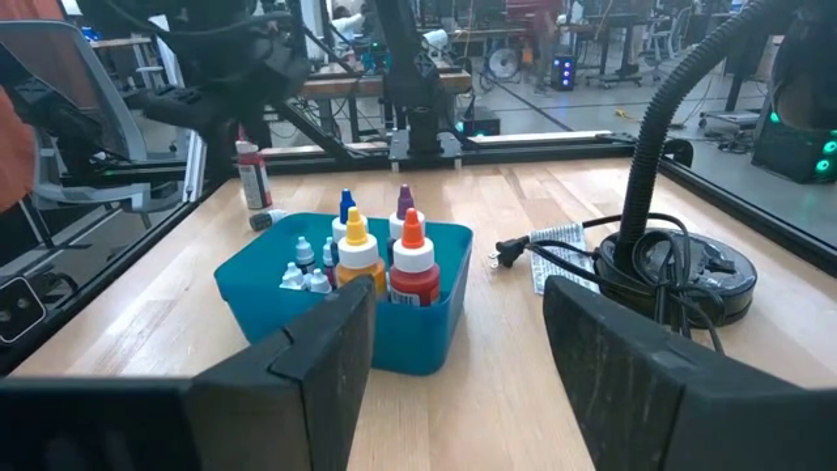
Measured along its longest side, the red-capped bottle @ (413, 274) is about 6.1 cm.
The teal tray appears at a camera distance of 27.7 cm.
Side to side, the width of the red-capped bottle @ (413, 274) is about 2.5 cm.
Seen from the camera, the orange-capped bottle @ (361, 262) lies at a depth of 28.2 cm.
